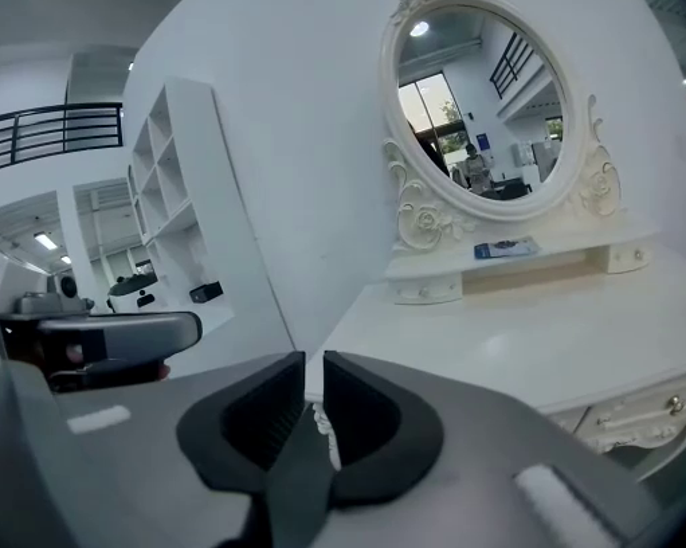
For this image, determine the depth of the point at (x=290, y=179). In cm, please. Approximately 69.8cm
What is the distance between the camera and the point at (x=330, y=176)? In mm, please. Approximately 633mm
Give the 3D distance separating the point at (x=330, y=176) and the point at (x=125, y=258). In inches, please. Approximately 199.1in
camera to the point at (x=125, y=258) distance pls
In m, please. Approximately 2.862m
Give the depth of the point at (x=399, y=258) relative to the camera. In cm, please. Approximately 59.1cm
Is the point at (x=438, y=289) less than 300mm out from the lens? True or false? False
